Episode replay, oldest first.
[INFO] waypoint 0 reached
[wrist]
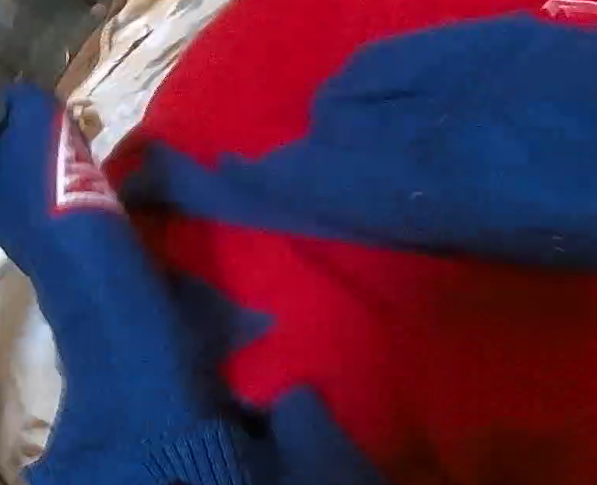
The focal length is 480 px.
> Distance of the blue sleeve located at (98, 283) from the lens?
15.1 centimetres.
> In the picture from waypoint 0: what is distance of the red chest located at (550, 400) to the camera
9.6 centimetres.
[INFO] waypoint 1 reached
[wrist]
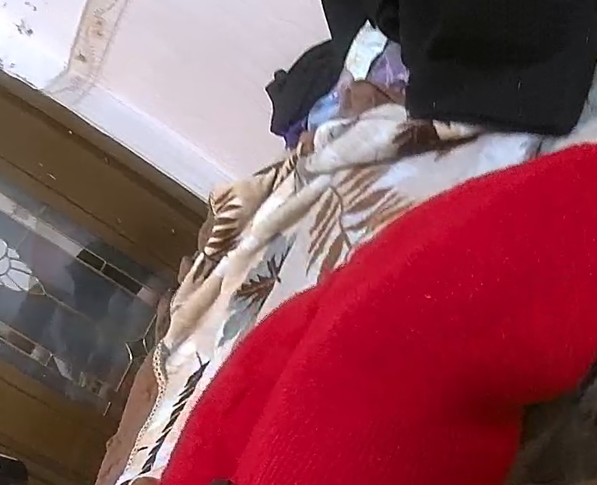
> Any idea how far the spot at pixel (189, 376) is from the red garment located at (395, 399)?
46.7 centimetres.
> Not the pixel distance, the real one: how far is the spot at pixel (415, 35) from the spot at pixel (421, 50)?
2.0 centimetres.
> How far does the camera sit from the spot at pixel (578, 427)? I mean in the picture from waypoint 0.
8.9 centimetres.
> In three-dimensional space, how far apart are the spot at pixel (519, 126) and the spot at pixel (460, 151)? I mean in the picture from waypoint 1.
5.9 centimetres.
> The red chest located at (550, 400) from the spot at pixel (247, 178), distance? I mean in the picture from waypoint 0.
13.5 centimetres.
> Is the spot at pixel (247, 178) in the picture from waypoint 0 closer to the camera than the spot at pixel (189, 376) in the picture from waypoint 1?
Yep.
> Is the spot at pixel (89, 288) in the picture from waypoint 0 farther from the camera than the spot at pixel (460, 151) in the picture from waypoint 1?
Nope.
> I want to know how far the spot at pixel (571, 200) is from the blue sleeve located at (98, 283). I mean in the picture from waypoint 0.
14.4 centimetres.
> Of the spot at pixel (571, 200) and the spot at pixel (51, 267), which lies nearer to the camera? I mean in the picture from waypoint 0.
The spot at pixel (571, 200).
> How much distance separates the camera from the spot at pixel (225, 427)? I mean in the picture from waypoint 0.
12.0 centimetres.
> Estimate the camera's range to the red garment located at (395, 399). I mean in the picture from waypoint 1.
9.9 centimetres.
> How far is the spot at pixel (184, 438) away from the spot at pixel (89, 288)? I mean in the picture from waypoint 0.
6.5 centimetres.
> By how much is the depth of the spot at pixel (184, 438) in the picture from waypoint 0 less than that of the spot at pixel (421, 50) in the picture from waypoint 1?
26.9 centimetres.
